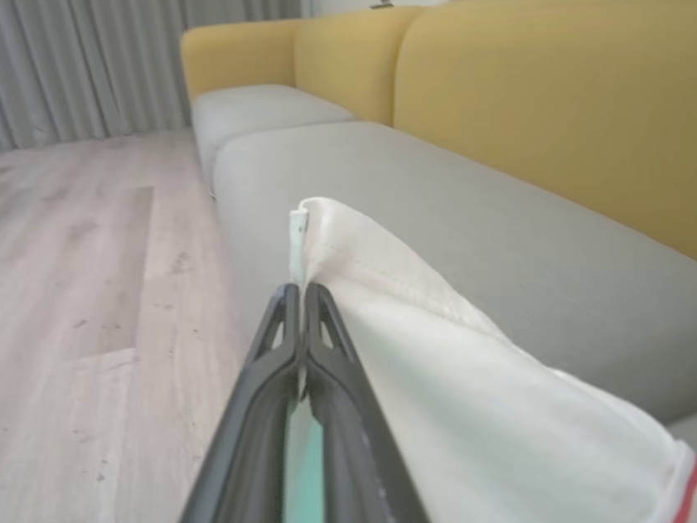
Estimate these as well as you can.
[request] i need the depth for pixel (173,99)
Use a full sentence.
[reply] The z-distance from the camera to pixel (173,99) is 9.6 feet.
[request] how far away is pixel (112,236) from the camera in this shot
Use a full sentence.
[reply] From the lens, pixel (112,236) is about 4.6 feet away.
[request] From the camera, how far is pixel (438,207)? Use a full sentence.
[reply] In this image, the depth of pixel (438,207) is roughly 2.1 feet.
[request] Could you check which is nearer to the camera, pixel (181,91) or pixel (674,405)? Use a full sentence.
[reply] Of pixel (181,91) and pixel (674,405), the shallower in depth is pixel (674,405).
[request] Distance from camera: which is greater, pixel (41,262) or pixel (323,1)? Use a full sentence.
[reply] Between pixel (41,262) and pixel (323,1), the more distant from the lens is pixel (323,1).
